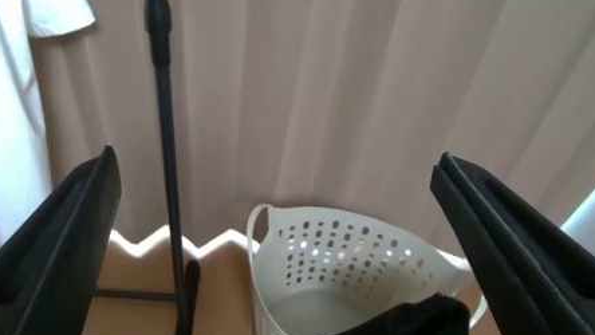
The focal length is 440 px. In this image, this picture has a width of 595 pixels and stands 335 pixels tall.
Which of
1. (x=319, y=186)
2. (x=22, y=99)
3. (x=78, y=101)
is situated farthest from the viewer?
(x=319, y=186)

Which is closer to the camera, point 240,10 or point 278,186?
point 240,10

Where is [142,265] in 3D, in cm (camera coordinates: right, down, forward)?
(-44.3, 28.5, 119.3)

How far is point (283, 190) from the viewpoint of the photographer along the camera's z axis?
1.130 meters

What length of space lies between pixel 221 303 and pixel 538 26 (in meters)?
0.948

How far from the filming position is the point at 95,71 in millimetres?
828

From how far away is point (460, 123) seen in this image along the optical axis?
3.326 ft

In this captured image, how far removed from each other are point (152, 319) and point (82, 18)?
0.744 m

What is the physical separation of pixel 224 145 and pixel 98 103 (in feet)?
1.017

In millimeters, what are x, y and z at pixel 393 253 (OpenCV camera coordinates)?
(224, 204, 1032)

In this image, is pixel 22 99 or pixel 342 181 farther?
pixel 342 181

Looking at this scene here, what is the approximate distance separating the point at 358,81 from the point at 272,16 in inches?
8.80

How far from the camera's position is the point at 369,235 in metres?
1.037

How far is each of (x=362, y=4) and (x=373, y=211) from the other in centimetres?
57.1

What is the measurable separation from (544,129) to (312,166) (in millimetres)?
526

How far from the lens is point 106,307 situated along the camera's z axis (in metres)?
1.070

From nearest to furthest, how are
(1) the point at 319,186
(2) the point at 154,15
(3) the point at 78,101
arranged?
(2) the point at 154,15
(3) the point at 78,101
(1) the point at 319,186

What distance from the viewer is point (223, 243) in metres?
1.304

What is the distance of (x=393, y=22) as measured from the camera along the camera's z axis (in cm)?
83.2

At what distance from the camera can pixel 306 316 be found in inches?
44.30

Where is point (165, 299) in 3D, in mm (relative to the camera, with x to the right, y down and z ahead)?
(-350, 354, 1110)

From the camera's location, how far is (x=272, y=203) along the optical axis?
1.147 meters
